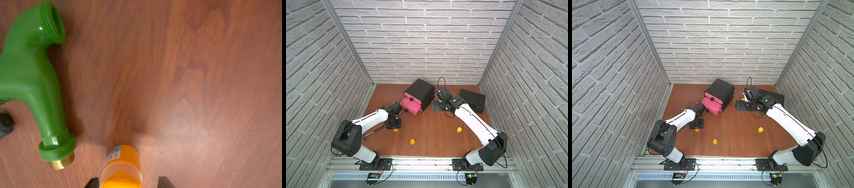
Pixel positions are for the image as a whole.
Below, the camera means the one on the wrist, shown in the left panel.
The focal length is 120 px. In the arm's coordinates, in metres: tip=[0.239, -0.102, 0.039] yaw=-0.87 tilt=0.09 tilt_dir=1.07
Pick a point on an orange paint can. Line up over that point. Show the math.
Orange paint can: pixel (121, 186)
Where the gripper would land: (130, 180)
Error right in the picture ≈ -0.006 m
Error up in the picture ≈ 0.005 m, ignoring height (the point only appears below the landing spot because of the viewpoint)
Picture right, in the arm's axes = (cos(yaw), sin(yaw)) = (cos(-0.87), sin(-0.87)) = (0.645, -0.764)
Picture up, in the arm's axes = (-sin(yaw), cos(yaw)) = (0.764, 0.645)
Move = error right * picture right + error up * picture up = -0.006 * (0.645, -0.764) + 0.005 * (0.764, 0.645) = (0.000, 0.008) m
Target = tip + move = (0.239, -0.102) + (0.000, 0.008) = (0.239, -0.094) m
Length of the move = sqrt(0.000^2 + 0.008^2) = 0.008 m
Lined up already (within 0.02 m)? 0.008 < 0.02, so yes
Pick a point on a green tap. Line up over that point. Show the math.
Green tap: pixel (20, 75)
Where the gripper would land: (130, 180)
Error right in the picture ≈ -0.065 m
Error up in the picture ≈ 0.075 m
Picture right, in the arm's axes = (cos(yaw), sin(yaw)) = (cos(-0.87), sin(-0.87)) = (0.645, -0.764)
Picture up, in the arm's axes = (-sin(yaw), cos(yaw)) = (0.764, 0.645)
Move = error right * picture right + error up * picture up = -0.065 * (0.645, -0.764) + 0.075 * (0.764, 0.645) = (0.015, 0.098) m
Target = tip + move = (0.239, -0.102) + (0.015, 0.098) = (0.254, -0.004) m
Length of the move = sqrt(0.015^2 + 0.098^2) = 0.099 m
Lined up already (within 0.02 m)? 0.099 >= 0.02, so no
